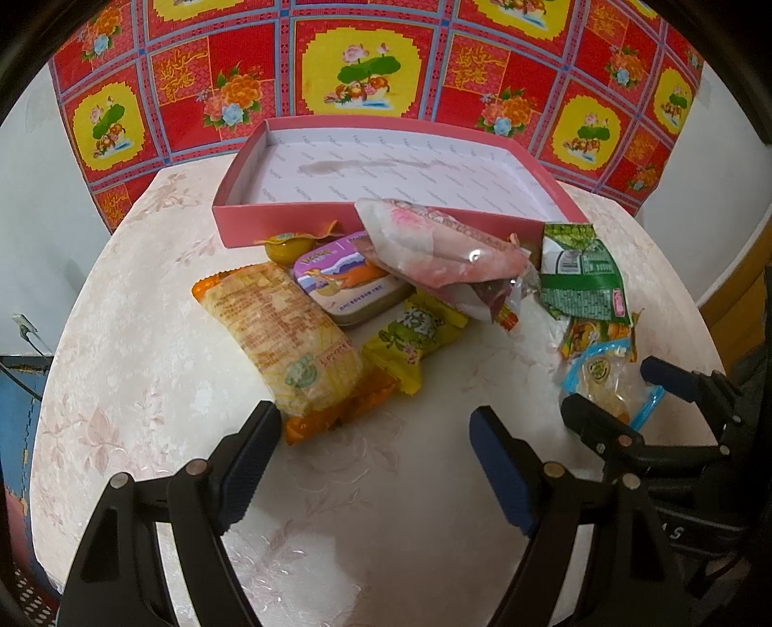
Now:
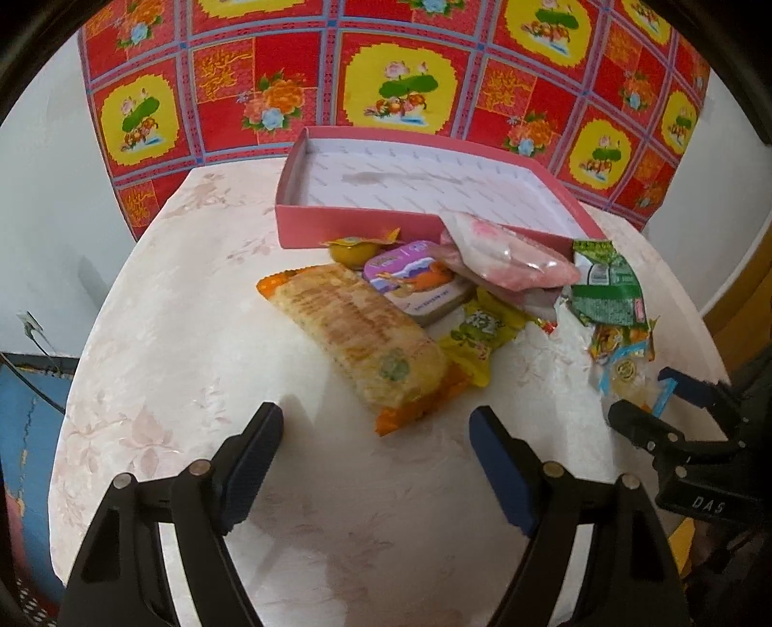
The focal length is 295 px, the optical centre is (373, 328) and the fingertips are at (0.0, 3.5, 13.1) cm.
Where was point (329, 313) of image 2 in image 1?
[248, 316]
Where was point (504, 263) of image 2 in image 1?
[427, 255]
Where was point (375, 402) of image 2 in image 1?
[282, 410]
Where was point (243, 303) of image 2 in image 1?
[184, 305]
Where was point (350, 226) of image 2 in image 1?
[289, 222]
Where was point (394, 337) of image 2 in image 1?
[307, 341]
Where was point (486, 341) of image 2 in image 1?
[417, 342]
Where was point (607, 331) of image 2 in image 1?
[582, 327]
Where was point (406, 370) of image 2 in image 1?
[313, 377]
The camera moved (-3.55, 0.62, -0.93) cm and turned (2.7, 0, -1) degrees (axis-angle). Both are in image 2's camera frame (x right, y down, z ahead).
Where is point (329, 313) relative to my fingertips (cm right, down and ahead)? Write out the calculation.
In image 1: (248, 316)
Lens distortion: too large to triangulate
Depth by eye: about 13.0 cm
Right of the camera = (x - centre x) * depth / focal length = (329 - 373) * 13.0 / 295 = -1.9 cm
Down from the camera = (y - centre y) * depth / focal length = (313 - 328) * 13.0 / 295 = -0.7 cm
Offset = (right, down, depth) - fingertips = (-1.9, -0.7, 13.0) - (0.0, 3.5, 13.1) = (-1.9, -4.2, -0.1) cm
Is that point where the fingertips would close? no
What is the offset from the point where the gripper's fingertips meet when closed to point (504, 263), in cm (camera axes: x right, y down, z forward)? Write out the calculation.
In image 1: (427, 255)
Lens distortion: too large to triangulate
Depth by eye: about 11.3 cm
Right of the camera: about 5.5 cm
Down from the camera: about -2.7 cm
Offset = (right, down, depth) - fingertips = (5.5, -2.7, 11.3) - (0.0, 3.5, 13.1) = (5.5, -6.2, -1.8) cm
Is that point where the fingertips would close? no
